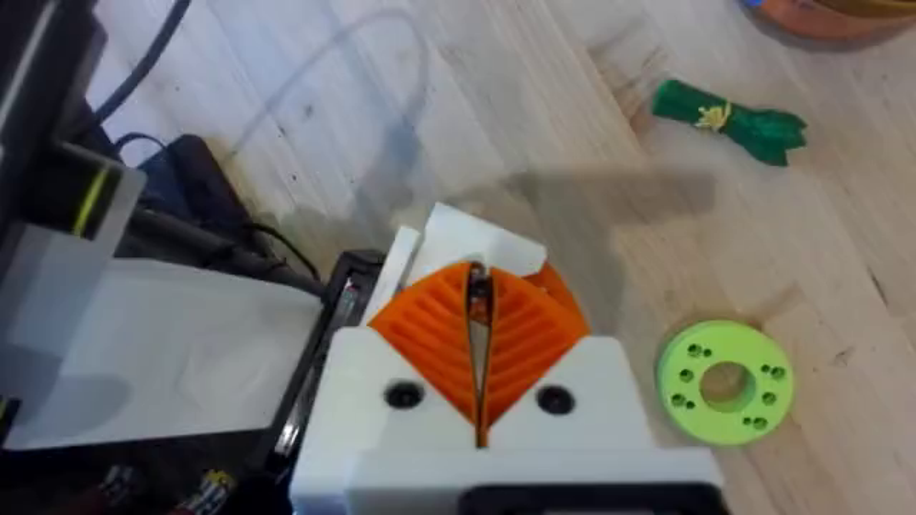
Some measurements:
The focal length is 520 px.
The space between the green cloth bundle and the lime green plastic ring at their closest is 110 millimetres.
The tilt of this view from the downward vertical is 11 deg.
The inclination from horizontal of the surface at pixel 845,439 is 0 deg.
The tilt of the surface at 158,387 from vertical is 29 deg.
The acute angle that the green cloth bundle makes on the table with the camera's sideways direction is 16 deg.
